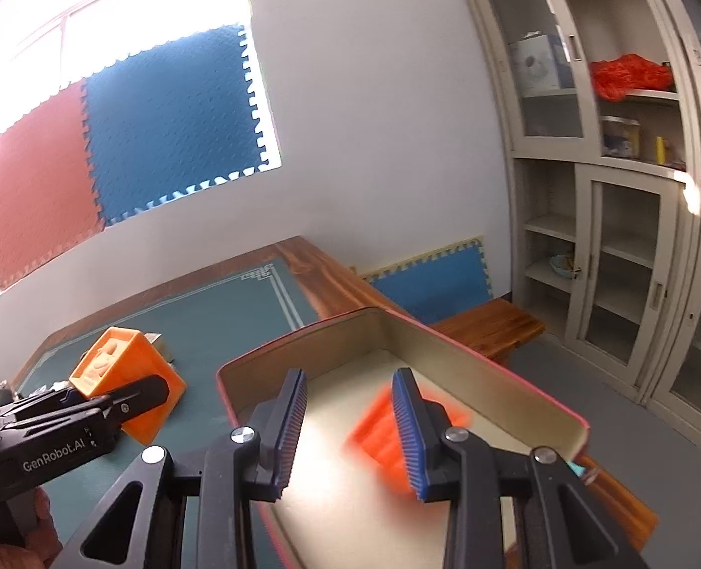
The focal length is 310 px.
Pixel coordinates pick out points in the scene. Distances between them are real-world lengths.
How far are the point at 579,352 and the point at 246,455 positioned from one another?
148.5 centimetres

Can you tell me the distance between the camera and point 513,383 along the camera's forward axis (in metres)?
0.18

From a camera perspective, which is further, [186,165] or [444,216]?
[444,216]

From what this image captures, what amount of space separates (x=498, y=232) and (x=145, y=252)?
1378 mm

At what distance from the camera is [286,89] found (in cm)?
77.6

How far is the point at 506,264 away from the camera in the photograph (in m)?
1.33

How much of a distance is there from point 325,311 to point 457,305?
897mm

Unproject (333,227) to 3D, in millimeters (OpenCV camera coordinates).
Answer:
(-53, -184, 973)

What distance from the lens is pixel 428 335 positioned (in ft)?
0.87

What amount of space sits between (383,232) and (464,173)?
1.403 ft

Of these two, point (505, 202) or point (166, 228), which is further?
point (505, 202)

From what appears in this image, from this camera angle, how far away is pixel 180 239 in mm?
804

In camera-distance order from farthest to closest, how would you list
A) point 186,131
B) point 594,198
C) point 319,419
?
1. point 594,198
2. point 186,131
3. point 319,419

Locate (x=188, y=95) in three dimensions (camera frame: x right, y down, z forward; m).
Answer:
(-0.478, -0.571, 0.691)

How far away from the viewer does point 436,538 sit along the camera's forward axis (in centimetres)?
13.5

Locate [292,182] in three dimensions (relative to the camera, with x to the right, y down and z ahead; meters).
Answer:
(-0.173, -0.311, 0.880)

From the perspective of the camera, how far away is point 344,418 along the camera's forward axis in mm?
250

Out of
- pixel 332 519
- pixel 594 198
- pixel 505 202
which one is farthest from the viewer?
pixel 505 202

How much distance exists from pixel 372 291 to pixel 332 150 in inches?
23.81

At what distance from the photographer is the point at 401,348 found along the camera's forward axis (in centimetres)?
30.9

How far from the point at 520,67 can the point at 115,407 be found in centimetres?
153.1

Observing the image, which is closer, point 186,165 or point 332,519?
point 332,519

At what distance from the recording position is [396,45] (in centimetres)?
83.0
